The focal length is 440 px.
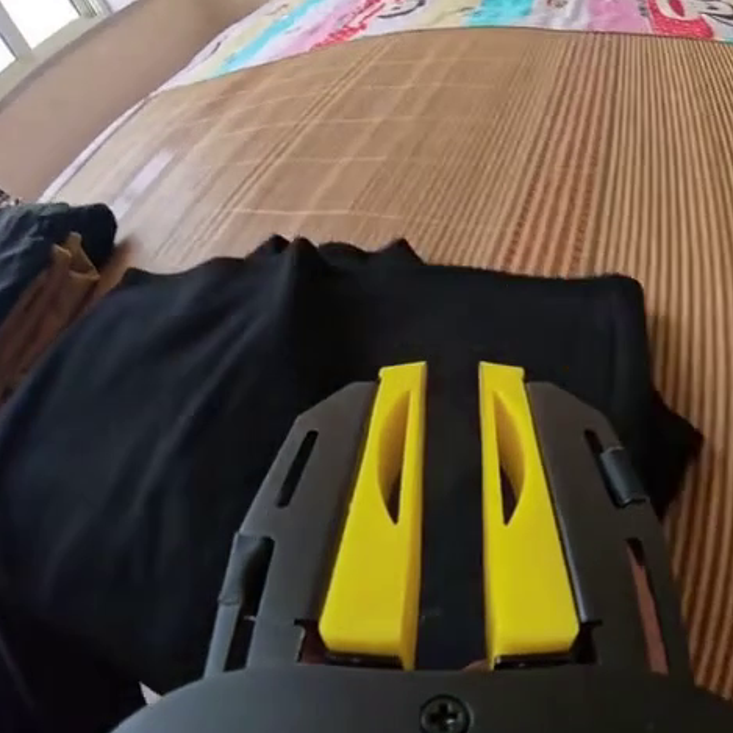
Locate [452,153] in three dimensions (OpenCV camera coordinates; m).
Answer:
(0.092, -0.244, 0.465)

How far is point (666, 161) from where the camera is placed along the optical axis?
1.187ft

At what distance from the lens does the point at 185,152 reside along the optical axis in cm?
74.1

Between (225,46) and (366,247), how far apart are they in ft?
4.297

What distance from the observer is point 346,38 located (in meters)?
0.843

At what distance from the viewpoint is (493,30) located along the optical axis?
2.176 feet

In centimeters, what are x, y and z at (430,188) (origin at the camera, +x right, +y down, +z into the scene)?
(6.3, -18.8, 44.0)

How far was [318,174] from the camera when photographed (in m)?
0.524

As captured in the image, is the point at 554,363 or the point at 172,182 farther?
the point at 172,182

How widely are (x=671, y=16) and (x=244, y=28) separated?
4.386ft

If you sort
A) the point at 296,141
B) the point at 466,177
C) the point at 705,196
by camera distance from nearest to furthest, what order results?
1. the point at 705,196
2. the point at 466,177
3. the point at 296,141

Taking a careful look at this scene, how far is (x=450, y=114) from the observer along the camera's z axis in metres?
0.517

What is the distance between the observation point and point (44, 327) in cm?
50.9

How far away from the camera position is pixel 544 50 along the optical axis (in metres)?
0.568

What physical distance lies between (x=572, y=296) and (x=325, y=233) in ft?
0.871

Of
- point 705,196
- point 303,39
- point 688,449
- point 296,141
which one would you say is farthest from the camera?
point 303,39

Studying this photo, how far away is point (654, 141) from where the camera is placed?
386 mm

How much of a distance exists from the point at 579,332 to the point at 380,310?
14.4cm

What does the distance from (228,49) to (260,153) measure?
0.923 metres

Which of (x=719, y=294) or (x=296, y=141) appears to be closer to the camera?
(x=719, y=294)

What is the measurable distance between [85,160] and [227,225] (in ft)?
2.884

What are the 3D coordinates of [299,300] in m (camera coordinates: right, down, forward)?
(-0.051, -0.049, 0.330)

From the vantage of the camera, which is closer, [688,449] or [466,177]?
[688,449]
